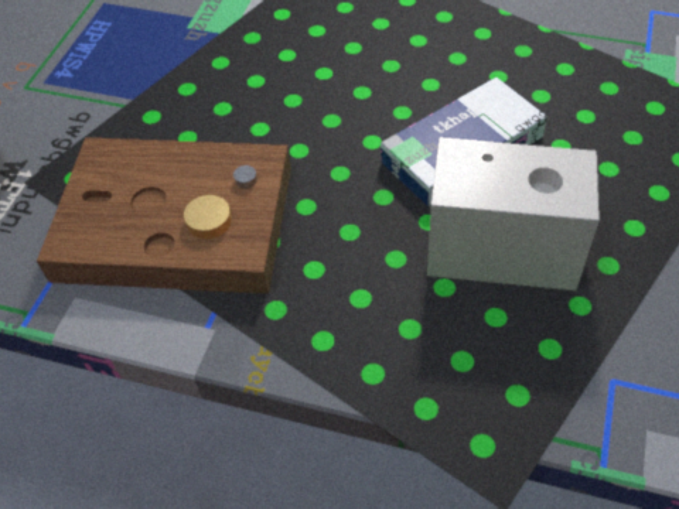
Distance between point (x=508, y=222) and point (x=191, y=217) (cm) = 19.7
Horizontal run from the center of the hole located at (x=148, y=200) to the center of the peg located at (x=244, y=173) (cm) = 6.5
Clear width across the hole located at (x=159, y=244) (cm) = 1.9
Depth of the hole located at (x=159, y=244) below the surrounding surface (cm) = 0.6
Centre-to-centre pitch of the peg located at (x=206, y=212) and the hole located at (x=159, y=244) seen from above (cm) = 3.5
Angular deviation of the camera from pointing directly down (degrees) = 37
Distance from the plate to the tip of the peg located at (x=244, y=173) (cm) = 0.7
